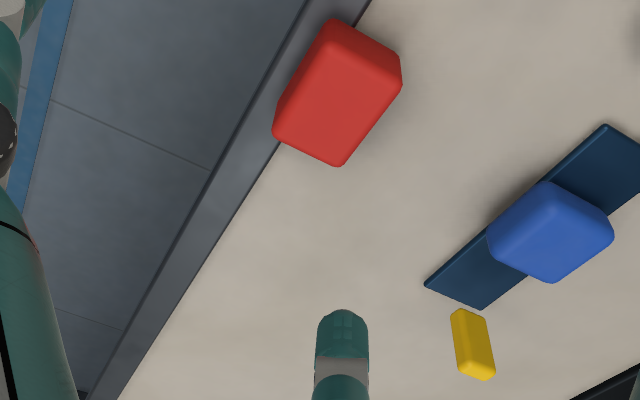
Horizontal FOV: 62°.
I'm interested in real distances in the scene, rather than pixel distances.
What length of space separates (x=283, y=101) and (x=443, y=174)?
163 mm

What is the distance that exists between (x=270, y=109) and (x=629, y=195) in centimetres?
31.9

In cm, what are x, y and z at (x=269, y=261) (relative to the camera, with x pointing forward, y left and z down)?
(55.8, 5.3, 6.5)

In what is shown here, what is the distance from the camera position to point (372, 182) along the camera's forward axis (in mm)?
477

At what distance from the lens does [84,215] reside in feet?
5.727

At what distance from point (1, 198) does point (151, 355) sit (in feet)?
2.256

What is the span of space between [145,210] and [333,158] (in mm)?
1436

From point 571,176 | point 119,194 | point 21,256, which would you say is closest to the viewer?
point 21,256

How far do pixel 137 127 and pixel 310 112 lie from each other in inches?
48.81

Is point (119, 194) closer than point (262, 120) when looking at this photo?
No

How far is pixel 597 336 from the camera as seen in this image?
611 millimetres

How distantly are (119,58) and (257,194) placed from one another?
1.036m

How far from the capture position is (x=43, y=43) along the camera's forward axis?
133.3cm

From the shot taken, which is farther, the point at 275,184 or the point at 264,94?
the point at 275,184

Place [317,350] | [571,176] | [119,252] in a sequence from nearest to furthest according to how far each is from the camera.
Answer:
[317,350] < [571,176] < [119,252]

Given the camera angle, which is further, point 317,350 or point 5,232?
point 317,350

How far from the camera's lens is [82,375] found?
8.061ft

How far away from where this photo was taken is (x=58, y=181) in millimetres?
1651

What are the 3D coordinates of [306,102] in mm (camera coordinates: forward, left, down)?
(369, 9, -68)

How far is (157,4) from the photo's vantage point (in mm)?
1253

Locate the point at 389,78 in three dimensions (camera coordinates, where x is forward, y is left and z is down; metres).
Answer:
(0.356, -0.047, -0.082)

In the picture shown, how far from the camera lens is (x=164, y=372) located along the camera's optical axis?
0.724 meters

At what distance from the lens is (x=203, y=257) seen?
55.2 centimetres
